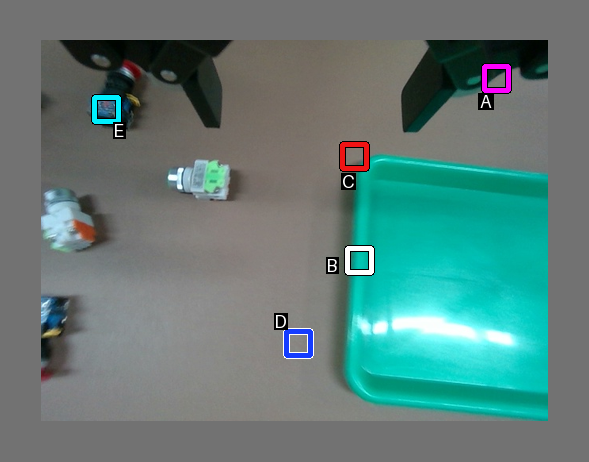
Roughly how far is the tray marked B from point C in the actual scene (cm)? 13
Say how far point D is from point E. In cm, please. 33
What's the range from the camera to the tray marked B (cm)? 31
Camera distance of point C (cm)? 36
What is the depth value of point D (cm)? 31
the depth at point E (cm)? 34
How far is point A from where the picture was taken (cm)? 40
